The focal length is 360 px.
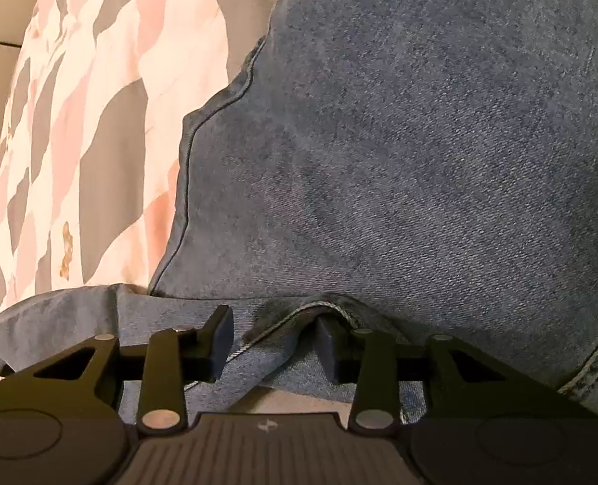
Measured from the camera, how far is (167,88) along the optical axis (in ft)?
0.858

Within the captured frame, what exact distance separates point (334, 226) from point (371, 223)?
0.052ft

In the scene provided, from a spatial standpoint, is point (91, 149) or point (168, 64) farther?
point (91, 149)

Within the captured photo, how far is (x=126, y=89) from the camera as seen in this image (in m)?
0.298

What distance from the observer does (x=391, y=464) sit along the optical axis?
47 mm

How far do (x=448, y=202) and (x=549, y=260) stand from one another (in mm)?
42

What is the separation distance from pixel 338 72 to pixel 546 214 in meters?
0.091

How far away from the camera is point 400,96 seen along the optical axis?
116mm

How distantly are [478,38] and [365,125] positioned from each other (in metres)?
0.057

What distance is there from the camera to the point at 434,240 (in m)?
0.117

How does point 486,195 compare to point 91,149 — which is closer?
point 486,195

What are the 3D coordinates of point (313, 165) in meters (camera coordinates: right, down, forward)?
(0.006, -0.030, 0.141)

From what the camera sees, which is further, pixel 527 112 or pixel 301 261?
pixel 301 261

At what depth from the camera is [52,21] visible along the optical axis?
1.558 ft

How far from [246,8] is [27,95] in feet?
2.061

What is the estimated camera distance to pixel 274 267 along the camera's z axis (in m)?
0.158

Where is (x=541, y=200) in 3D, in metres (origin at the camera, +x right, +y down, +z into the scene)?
(0.083, -0.014, 0.103)

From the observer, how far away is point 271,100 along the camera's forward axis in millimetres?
148

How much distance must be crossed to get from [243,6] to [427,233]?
196 mm

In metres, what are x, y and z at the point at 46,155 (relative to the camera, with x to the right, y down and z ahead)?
(-0.378, -0.132, 0.439)

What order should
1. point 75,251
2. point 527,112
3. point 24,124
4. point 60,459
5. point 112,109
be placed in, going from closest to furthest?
point 60,459 → point 527,112 → point 112,109 → point 75,251 → point 24,124

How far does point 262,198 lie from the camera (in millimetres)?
157

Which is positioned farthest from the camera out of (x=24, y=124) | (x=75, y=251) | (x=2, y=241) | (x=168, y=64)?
(x=2, y=241)
